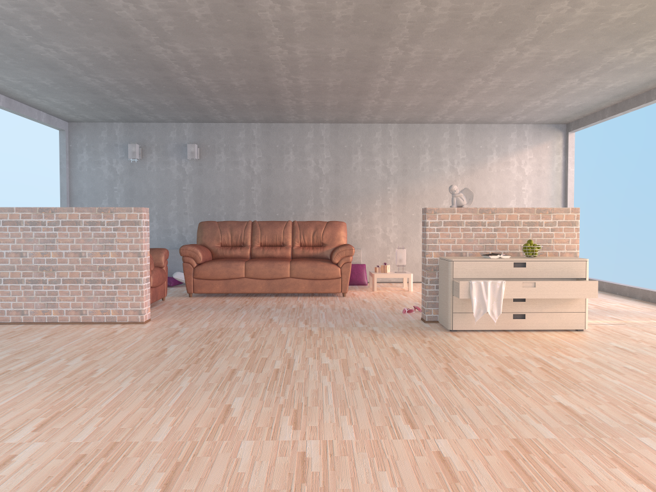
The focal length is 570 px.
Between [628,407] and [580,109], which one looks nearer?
[628,407]

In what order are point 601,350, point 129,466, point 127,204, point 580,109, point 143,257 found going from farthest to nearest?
point 127,204, point 580,109, point 143,257, point 601,350, point 129,466

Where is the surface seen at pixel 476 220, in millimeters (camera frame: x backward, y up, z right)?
(-5183, 237, 1359)

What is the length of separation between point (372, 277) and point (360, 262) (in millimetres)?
923

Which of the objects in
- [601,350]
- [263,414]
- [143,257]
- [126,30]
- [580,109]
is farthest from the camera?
[580,109]

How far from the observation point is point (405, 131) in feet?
28.8

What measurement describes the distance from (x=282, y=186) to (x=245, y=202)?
0.61 metres

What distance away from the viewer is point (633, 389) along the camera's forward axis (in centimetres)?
308

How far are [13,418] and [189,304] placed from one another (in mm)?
3810

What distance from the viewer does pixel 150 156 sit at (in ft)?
28.6

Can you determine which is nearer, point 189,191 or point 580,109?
point 580,109

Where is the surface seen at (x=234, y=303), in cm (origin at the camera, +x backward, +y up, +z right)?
(-653, -66, -108)

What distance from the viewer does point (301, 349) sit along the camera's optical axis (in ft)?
13.4

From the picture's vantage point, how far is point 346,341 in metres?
4.39

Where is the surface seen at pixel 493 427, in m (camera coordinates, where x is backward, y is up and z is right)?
(-2.50, -0.80, 0.73)

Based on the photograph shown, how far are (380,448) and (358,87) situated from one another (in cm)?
496

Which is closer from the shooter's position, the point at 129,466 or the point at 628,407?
the point at 129,466

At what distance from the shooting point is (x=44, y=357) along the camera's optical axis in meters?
3.85

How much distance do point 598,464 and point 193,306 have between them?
4.85 metres

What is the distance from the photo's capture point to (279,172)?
345 inches

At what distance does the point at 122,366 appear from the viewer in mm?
3587

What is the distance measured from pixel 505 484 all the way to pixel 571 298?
2954 millimetres

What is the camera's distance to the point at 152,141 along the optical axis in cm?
871
